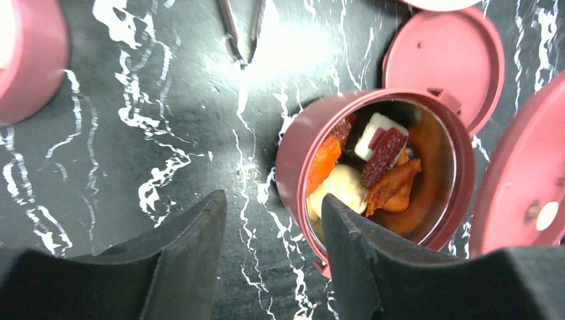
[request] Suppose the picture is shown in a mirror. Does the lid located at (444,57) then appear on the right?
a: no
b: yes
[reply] a
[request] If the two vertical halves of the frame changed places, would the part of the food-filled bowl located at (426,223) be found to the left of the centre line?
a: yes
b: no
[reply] a
